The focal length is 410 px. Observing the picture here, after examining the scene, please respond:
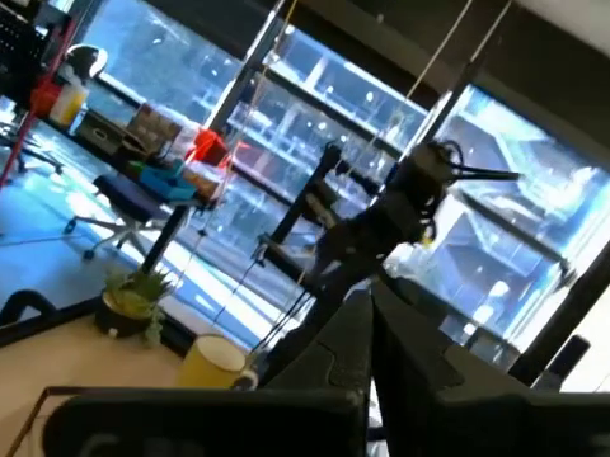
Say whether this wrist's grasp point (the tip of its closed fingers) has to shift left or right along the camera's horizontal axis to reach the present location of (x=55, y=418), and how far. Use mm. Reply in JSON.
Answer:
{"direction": "left", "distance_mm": 39}

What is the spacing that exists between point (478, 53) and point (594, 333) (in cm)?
213.1

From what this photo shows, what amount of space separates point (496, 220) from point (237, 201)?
2152 millimetres

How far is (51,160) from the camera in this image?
3327mm

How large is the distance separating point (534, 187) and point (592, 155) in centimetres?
45.4

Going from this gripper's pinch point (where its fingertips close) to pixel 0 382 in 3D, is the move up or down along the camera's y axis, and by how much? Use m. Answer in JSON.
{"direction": "down", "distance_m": 0.181}

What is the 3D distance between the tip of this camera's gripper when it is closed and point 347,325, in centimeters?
2.9

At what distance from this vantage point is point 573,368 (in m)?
2.609

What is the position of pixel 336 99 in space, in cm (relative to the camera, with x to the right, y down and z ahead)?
(25.6, -104.4, 333.1)

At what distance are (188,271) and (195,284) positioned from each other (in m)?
0.163

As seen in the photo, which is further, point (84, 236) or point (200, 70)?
point (200, 70)

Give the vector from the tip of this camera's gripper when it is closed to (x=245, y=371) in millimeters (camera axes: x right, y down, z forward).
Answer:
(-116, 223, 594)

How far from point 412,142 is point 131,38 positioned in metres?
2.473

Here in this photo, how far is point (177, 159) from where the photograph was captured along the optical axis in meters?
2.302

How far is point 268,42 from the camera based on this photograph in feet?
10.821

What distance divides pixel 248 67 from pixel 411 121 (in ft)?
4.545

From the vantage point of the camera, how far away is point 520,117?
9.954 ft

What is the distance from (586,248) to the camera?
3.128 metres

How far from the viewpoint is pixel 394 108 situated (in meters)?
3.262

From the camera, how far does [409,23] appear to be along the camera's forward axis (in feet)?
9.902

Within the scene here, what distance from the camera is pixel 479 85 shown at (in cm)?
302.1

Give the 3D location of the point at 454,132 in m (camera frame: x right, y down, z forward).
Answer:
(1.182, -0.759, 3.192)

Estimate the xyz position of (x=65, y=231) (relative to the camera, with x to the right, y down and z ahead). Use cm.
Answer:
(-153.7, 2.1, 272.4)

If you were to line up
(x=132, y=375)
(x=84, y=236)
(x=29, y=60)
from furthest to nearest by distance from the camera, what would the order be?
(x=84, y=236) > (x=29, y=60) > (x=132, y=375)

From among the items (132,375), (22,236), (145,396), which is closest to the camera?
(145,396)

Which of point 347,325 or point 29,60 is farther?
point 29,60

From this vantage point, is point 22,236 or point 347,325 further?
point 22,236
